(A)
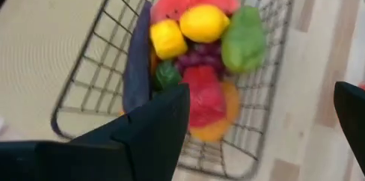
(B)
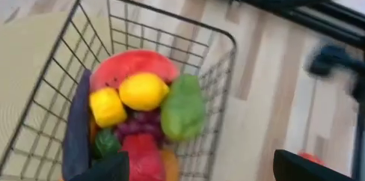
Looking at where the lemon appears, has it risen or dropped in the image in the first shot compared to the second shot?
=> Risen.
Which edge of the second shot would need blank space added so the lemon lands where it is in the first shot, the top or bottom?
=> Bottom.
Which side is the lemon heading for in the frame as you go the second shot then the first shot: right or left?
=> Right.
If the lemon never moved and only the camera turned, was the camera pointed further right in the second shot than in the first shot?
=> Yes.
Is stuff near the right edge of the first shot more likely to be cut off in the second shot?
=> No.
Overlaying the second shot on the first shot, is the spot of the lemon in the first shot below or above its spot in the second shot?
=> Above.
